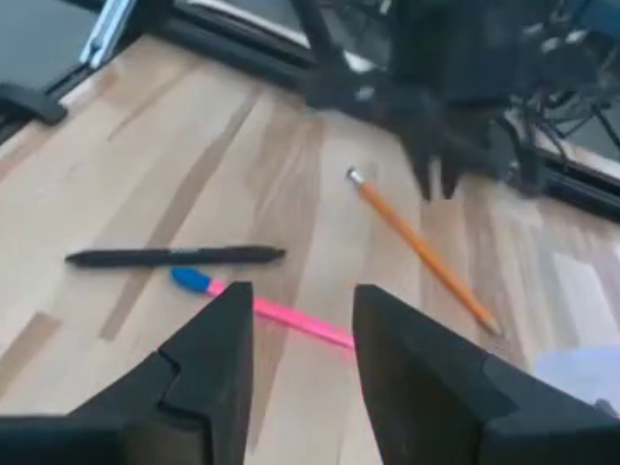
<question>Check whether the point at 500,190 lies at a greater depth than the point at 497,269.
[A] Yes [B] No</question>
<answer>[A] Yes</answer>
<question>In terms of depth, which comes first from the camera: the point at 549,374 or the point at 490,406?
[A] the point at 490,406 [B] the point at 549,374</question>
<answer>[A] the point at 490,406</answer>
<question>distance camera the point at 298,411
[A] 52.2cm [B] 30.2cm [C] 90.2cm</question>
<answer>[B] 30.2cm</answer>
